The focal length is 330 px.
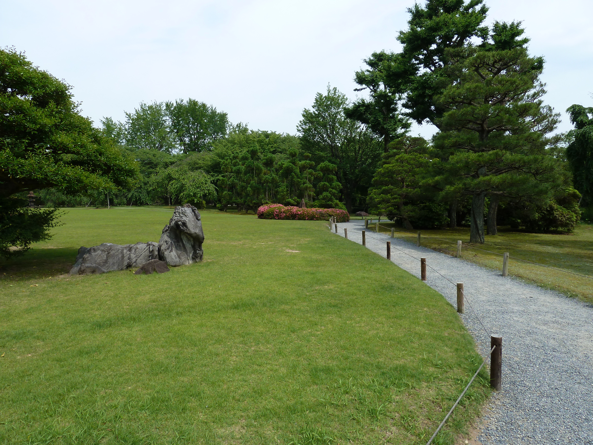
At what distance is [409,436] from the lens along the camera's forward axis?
3.05m

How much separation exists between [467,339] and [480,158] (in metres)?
10.1

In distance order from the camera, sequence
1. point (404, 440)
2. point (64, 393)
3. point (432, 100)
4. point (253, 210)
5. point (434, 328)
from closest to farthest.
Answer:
point (404, 440) < point (64, 393) < point (434, 328) < point (432, 100) < point (253, 210)

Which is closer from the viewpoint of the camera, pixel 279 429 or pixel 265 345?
pixel 279 429

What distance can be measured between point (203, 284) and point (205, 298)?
3.70 ft

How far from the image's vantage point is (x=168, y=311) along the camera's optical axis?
20.3 ft

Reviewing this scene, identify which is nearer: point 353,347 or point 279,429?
point 279,429

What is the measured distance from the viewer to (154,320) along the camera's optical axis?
225 inches

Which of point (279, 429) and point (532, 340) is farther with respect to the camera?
point (532, 340)

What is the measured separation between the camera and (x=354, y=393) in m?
3.61

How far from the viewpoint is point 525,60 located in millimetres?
13781

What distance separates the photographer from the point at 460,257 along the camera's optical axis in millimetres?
12164

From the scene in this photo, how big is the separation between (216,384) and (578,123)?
2294 centimetres

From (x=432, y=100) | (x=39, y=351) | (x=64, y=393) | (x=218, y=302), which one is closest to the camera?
(x=64, y=393)

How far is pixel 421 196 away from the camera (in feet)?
66.6

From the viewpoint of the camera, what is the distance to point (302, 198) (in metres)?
33.1

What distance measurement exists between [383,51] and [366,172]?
41.7ft

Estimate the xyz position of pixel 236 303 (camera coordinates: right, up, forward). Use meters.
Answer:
(-1.18, -1.60, 6.57)

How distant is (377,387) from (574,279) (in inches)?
330

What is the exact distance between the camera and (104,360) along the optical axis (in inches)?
170

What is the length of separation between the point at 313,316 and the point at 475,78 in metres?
14.2

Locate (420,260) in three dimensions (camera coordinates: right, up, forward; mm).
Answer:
(3386, -1027, 9023)

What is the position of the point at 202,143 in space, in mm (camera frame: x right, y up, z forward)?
(-19259, 16112, 67688)
